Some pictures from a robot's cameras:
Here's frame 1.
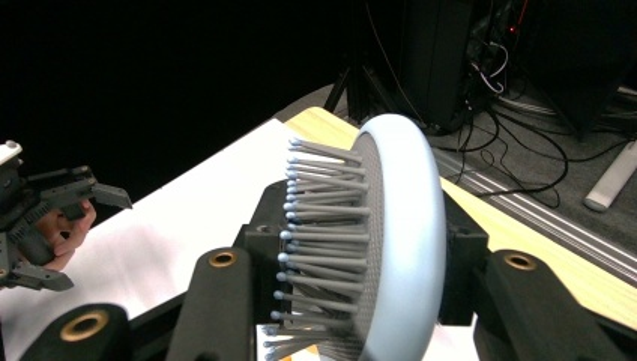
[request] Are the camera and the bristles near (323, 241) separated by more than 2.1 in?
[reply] yes
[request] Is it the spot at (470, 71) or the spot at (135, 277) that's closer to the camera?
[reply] the spot at (135, 277)
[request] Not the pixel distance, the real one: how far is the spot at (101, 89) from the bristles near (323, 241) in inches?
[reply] 43.3 in
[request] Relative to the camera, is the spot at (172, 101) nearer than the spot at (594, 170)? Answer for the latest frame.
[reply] yes
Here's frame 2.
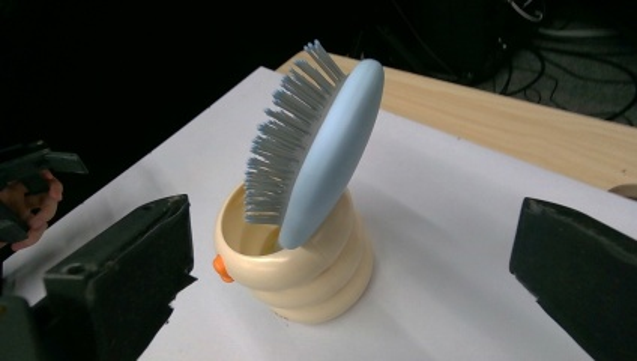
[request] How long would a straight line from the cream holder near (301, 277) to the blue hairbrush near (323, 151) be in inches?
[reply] 4.5 in
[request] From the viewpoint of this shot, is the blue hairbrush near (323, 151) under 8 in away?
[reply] yes
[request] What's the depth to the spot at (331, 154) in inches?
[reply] 4.4 in
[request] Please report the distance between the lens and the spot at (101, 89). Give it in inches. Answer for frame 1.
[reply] 37.0 in
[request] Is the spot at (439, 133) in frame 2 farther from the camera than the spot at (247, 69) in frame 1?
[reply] no
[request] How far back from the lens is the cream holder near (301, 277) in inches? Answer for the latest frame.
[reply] 8.0 in
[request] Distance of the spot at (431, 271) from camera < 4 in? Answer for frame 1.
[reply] yes
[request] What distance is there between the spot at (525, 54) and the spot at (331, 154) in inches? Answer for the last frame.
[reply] 64.0 in
